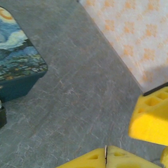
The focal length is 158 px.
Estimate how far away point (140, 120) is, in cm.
11.6
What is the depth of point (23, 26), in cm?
36.5
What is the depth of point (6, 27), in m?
0.23
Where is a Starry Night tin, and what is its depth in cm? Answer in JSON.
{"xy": [4, 60], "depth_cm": 20.1}
